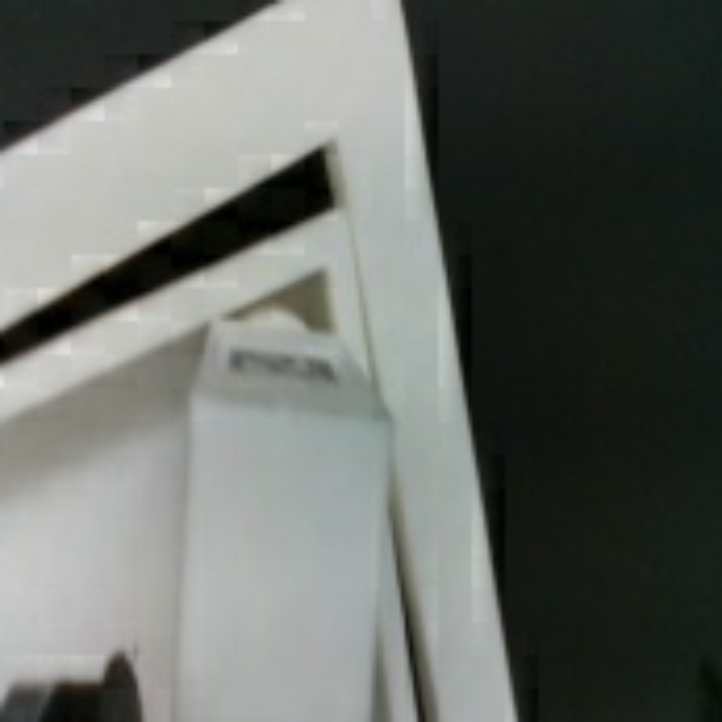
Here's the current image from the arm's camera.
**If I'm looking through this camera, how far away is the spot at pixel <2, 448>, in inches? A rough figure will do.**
7 inches

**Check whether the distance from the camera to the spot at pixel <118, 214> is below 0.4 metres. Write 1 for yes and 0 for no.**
1

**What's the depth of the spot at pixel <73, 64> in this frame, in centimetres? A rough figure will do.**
17 centimetres

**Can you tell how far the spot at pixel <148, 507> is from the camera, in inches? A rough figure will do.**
7 inches

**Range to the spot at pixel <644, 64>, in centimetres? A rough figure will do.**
20 centimetres

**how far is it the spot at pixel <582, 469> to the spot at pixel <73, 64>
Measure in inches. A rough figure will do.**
6 inches

